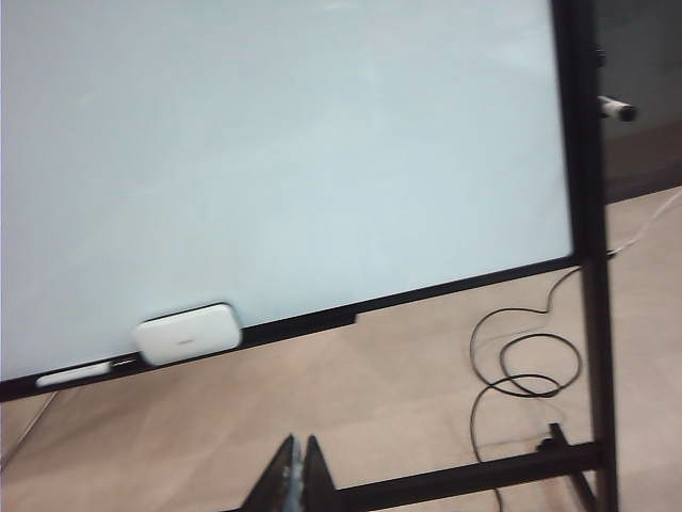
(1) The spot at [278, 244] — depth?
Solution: Around 0.59m
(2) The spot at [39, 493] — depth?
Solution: Around 1.49m
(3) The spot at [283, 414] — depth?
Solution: Around 1.51m
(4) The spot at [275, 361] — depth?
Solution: Around 1.77m
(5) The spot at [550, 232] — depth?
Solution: Around 0.58m
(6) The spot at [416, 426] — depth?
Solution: Around 1.32m
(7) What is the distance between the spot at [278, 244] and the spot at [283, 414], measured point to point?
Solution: Around 1.06m
